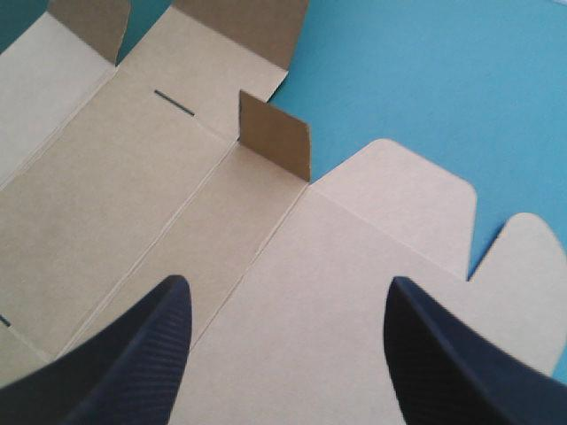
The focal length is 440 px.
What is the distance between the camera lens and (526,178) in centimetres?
47.3

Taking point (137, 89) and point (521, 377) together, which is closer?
point (521, 377)

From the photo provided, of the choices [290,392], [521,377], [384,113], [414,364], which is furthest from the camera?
[384,113]

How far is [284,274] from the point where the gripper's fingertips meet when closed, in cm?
31.8

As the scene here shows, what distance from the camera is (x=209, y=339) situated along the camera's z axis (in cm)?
41.3

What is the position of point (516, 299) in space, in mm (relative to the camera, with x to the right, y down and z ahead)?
(226, 104, 427)

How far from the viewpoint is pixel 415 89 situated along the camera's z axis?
1.694ft

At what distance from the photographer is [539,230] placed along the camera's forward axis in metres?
0.452

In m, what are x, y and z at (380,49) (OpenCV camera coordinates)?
(0.120, -0.175, 0.539)

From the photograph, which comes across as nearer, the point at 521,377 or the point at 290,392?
the point at 521,377

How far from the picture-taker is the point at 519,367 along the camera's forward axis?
3.05 inches

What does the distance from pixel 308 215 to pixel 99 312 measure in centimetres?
22.5

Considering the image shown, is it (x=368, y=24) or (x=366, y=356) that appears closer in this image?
(x=366, y=356)

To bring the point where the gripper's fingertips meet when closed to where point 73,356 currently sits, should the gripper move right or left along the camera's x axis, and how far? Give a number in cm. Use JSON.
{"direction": "left", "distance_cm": 3.9}

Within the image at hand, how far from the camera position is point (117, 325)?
0.091 meters

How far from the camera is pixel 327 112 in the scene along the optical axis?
50.7 centimetres

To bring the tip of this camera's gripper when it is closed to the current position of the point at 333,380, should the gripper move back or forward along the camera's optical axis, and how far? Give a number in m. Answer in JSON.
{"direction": "forward", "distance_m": 0.278}

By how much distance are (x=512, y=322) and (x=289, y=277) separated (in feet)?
0.707

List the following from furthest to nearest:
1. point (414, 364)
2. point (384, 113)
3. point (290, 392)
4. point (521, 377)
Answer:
point (384, 113), point (290, 392), point (414, 364), point (521, 377)

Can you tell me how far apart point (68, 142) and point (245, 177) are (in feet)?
0.664

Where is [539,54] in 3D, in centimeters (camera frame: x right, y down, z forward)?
(30.9, -16.6, 53.1)

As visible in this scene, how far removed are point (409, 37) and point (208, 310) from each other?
400mm

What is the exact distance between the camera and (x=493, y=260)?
1.446ft

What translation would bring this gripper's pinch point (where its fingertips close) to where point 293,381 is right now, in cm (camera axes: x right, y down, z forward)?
(0.9, 14.0, 27.8)

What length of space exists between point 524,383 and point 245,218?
1.294 feet

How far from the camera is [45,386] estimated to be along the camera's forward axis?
0.226 feet

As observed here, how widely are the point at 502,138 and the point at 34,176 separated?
1.685ft
